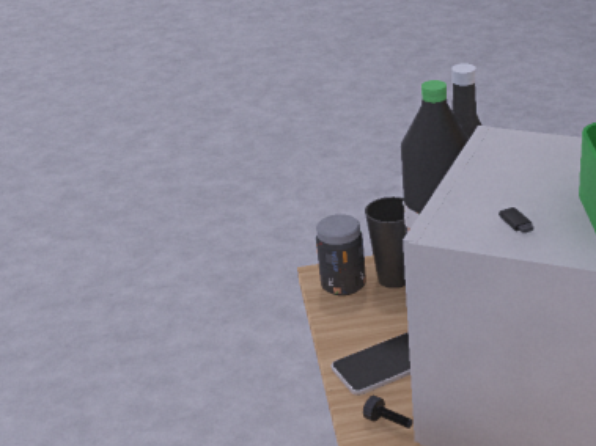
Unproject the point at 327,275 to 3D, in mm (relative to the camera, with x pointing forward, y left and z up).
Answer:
(1380, -41, -72)

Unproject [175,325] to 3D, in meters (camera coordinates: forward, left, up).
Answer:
(2.633, 0.309, -0.264)

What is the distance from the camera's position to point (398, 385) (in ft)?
4.001

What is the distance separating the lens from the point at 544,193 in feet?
3.428

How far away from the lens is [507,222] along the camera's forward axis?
997 mm

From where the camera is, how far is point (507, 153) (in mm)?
1131

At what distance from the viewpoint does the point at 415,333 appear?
3.427 feet

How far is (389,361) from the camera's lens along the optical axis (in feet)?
4.094

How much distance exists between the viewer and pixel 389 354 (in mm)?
1261

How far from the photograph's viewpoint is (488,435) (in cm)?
107.6

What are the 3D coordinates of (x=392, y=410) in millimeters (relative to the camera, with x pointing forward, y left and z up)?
(1182, -111, -222)

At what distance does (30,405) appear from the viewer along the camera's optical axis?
2422 millimetres
